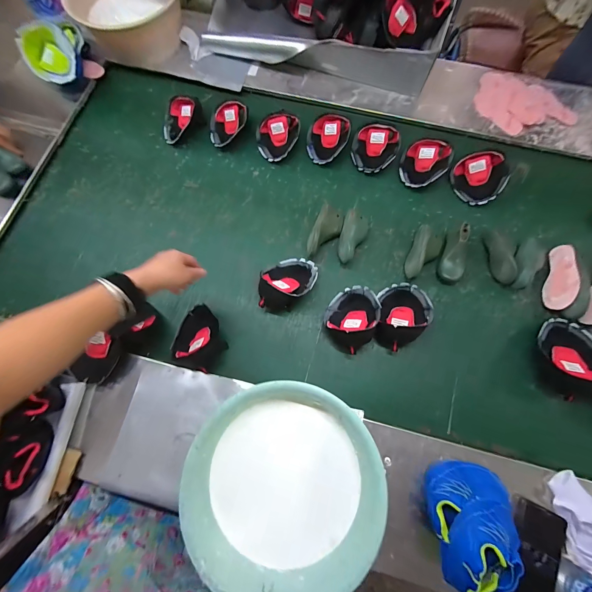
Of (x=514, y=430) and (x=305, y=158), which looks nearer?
(x=514, y=430)

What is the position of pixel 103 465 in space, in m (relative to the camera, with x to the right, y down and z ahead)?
(-0.365, 0.321, 0.552)

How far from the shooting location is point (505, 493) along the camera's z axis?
0.53 m

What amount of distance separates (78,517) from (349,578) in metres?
0.46

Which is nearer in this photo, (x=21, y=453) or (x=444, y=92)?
(x=21, y=453)

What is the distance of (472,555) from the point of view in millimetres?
425

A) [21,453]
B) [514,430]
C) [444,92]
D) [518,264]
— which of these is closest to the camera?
[21,453]

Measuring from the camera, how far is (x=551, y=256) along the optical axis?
695 millimetres

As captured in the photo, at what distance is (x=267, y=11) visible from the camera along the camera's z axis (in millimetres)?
910

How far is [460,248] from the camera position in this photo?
66.0 cm

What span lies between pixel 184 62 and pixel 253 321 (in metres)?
0.81

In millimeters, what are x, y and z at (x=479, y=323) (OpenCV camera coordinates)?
(408, 62, 650)

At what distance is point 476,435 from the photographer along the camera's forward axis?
0.59 m

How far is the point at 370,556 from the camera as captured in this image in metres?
0.42

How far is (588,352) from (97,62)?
1.45 metres

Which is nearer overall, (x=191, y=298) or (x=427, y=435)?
(x=427, y=435)

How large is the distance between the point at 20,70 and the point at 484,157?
1319 mm

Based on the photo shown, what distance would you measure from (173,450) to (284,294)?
372mm

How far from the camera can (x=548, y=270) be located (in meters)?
0.69

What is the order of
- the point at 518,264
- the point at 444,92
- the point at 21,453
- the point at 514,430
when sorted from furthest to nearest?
the point at 444,92 → the point at 518,264 → the point at 514,430 → the point at 21,453

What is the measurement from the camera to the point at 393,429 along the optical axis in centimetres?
57.9

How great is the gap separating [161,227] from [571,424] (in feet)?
3.26

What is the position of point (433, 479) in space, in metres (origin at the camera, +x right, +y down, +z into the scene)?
(0.252, 0.335, 0.531)
